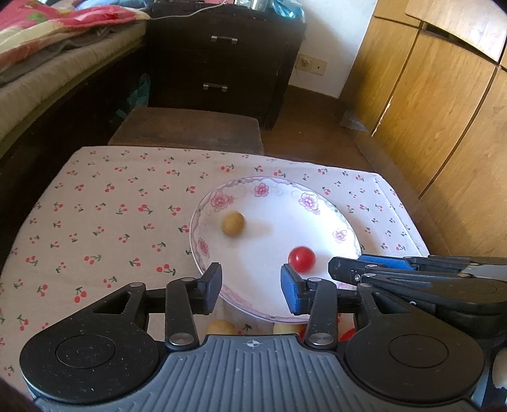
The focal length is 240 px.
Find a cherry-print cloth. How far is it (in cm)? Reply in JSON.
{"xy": [110, 223], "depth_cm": 23.7}
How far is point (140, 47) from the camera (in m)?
0.578
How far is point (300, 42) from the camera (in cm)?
68.8
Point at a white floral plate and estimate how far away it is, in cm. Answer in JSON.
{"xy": [285, 215], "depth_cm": 29.6}
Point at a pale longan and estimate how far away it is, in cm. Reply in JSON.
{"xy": [233, 223], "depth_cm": 25.3}
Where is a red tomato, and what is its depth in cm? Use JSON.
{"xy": [301, 256], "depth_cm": 24.3}
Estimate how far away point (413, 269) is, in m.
0.150
